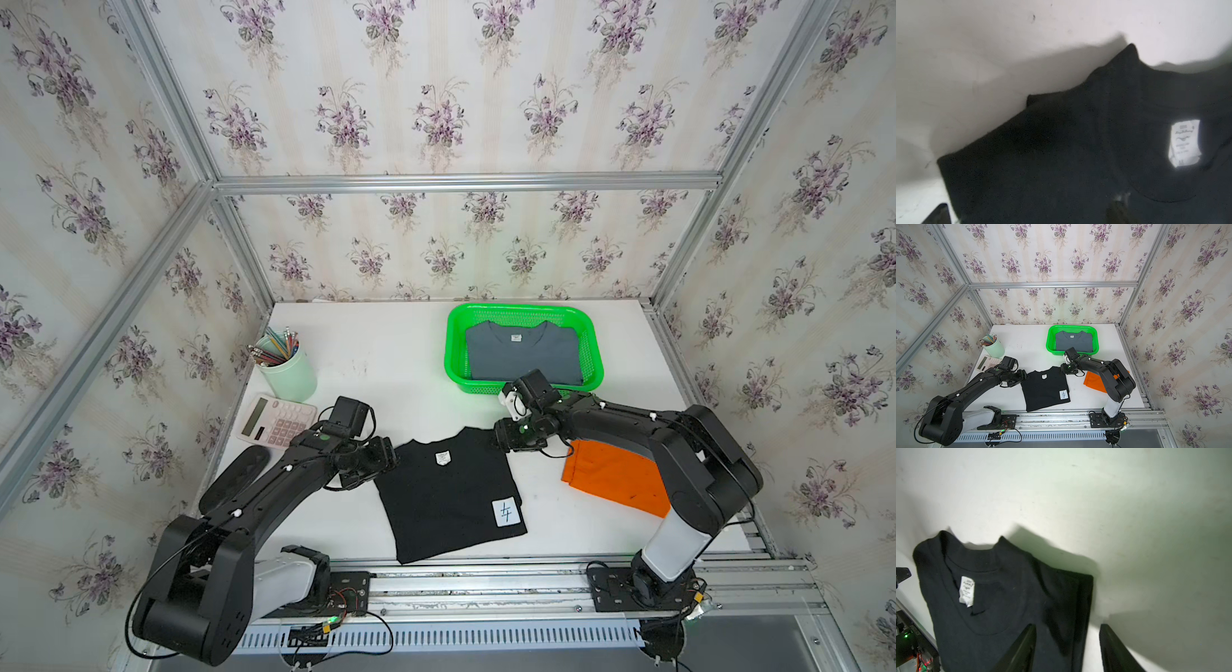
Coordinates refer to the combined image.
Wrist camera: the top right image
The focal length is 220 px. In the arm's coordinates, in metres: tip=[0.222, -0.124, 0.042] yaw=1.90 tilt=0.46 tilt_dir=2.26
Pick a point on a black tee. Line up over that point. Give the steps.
Black tee: at (1062, 165)
Going straight down, the gripper lands at: (1012, 175)
Offset right in the picture ≈ 0.028 m
Offset up in the picture ≈ -0.001 m
Picture right, in the arm's axes = (cos(yaw), sin(yaw)) = (cos(1.90), sin(1.90)) = (-0.323, 0.946)
Picture up, in the arm's axes = (-sin(yaw), cos(yaw)) = (-0.946, -0.323)
Move = offset right × picture right + offset up × picture up = 0.028 × (-0.323, 0.946) + (-0.001) × (-0.946, -0.323) = (-0.008, 0.027) m
Goal = tip + move = (0.222, -0.124) + (-0.008, 0.027) = (0.214, -0.097) m
Length of the move = √((-0.008)² + 0.027²) = 0.028 m
Lined up before the move (within 0.02 m)? 0.028 ≥ 0.02, so no
